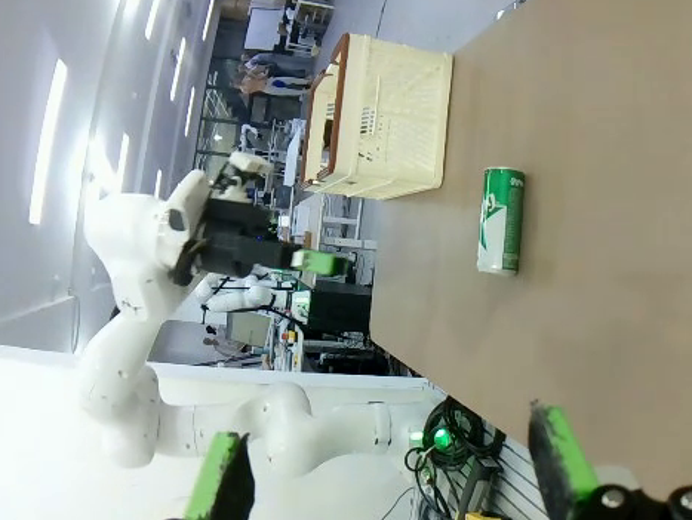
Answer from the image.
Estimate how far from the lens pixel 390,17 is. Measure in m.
4.38 m
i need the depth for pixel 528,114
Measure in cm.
66 cm
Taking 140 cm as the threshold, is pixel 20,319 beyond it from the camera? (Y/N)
Y
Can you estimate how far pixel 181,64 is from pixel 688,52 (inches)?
228 in
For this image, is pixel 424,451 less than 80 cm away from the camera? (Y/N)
N
